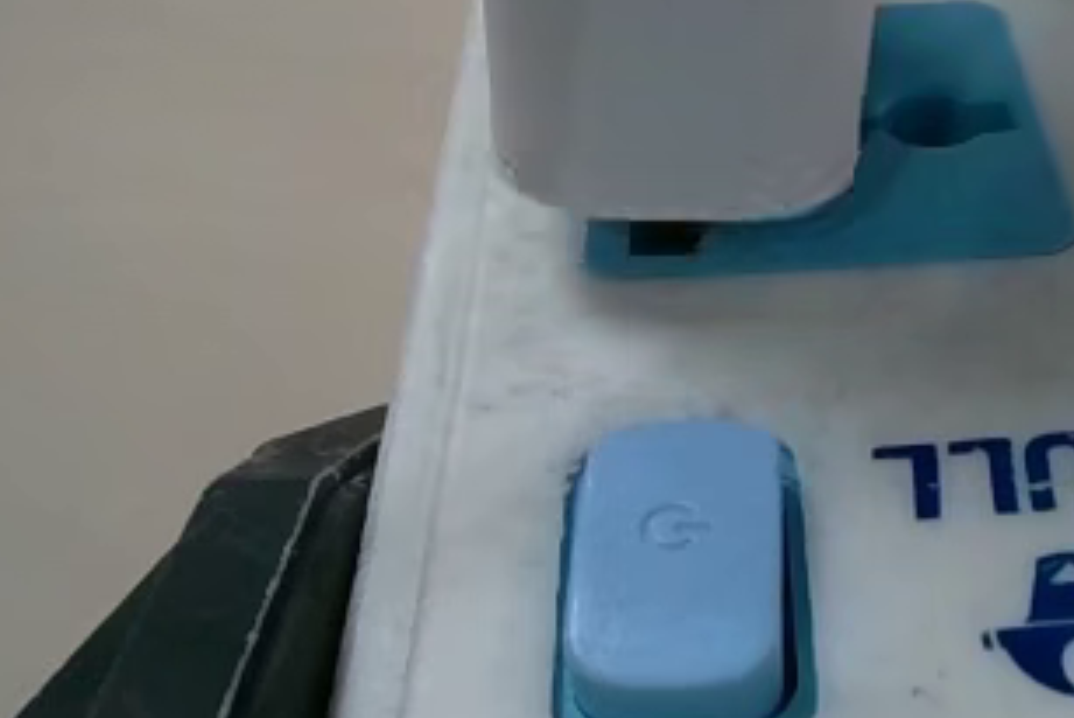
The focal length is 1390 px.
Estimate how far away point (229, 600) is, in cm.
7.0
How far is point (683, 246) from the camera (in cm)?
8.9
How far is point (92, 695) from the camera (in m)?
0.06
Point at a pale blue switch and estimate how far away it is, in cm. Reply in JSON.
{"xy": [676, 614], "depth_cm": 6.6}
